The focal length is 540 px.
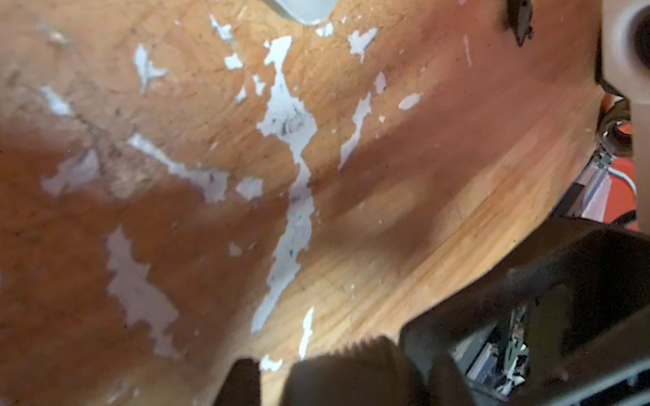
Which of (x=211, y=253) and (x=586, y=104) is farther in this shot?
(x=586, y=104)

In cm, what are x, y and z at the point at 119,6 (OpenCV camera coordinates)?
(-3.4, -3.0, 8.6)

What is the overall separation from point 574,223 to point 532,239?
0.052ft

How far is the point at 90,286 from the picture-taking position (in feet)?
0.333

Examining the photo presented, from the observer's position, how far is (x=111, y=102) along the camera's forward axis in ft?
0.299

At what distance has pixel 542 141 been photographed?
354mm

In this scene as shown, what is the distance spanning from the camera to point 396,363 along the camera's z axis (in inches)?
3.59

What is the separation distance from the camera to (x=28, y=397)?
0.100 m

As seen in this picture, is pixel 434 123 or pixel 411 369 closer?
pixel 411 369

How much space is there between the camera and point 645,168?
17.2cm

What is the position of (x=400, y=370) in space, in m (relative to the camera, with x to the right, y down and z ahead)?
(0.012, 0.023, 0.089)

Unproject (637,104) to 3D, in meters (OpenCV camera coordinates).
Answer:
(0.096, -0.029, 0.164)

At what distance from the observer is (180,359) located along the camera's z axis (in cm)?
12.8

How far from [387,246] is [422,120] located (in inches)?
1.74

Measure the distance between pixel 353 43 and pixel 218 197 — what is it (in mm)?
55

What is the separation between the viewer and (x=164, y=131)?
103mm

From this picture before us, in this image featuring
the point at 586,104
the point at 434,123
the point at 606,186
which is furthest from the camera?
the point at 606,186

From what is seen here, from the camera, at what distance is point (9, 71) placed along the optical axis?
7.6cm

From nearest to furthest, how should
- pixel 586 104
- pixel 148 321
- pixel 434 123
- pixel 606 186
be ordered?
pixel 148 321
pixel 434 123
pixel 586 104
pixel 606 186

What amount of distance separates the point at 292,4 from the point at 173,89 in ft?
0.092

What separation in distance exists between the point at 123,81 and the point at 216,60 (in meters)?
0.021

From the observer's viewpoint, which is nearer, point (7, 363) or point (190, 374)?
point (7, 363)

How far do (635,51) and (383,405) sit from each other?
12.9 cm
